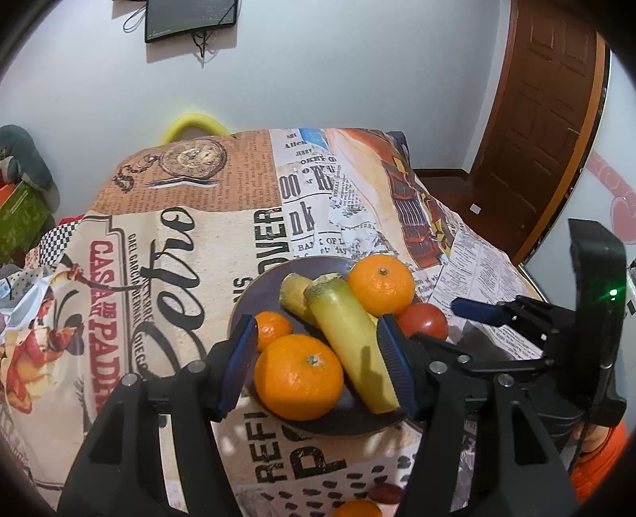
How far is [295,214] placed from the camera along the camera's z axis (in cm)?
34.1

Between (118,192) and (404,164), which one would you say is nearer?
(118,192)

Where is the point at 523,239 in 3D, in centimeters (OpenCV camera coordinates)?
(156.9, -12.7, 138.0)

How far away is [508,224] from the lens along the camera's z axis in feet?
4.853

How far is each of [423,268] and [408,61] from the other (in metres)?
1.414

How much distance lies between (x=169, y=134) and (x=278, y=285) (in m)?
1.080

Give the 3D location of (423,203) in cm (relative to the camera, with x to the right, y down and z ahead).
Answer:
(18.3, -9.2, 39.1)

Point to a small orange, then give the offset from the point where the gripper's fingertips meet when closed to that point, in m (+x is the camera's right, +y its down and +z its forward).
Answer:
(274, 327), offset (-0.035, 0.022, 0.056)

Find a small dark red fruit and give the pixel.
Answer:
[385, 493]

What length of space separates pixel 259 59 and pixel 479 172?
6.130 feet

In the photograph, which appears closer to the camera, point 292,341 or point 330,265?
point 292,341

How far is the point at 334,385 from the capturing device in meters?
0.148

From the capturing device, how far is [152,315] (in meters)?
0.200

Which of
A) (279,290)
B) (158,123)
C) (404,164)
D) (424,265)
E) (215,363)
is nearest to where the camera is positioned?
(215,363)

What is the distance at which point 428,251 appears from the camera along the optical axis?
31.1cm

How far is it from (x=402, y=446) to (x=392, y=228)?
0.272 metres

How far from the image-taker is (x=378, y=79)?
107.2 cm

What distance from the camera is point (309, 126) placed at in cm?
117.2

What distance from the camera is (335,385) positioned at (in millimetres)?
149

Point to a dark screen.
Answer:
[190,17]

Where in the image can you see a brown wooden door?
(545, 131)
